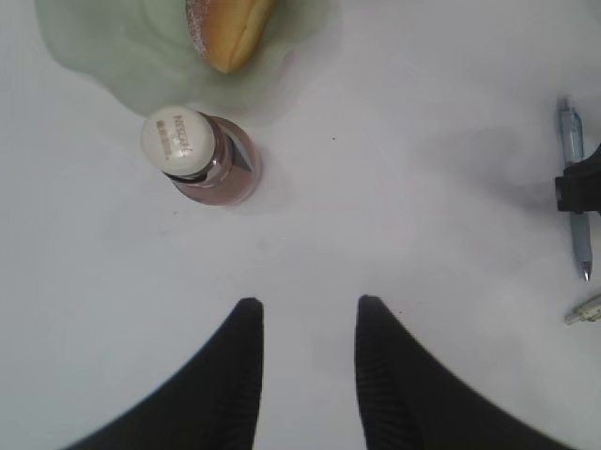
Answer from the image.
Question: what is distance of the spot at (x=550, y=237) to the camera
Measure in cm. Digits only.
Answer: 38

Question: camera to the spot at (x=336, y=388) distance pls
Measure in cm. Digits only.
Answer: 38

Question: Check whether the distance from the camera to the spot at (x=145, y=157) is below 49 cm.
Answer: Yes.

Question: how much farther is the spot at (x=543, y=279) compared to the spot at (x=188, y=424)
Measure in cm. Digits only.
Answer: 31

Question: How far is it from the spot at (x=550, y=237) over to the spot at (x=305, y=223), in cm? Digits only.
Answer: 20

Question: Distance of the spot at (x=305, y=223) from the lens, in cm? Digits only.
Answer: 37

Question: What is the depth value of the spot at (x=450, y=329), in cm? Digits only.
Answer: 38

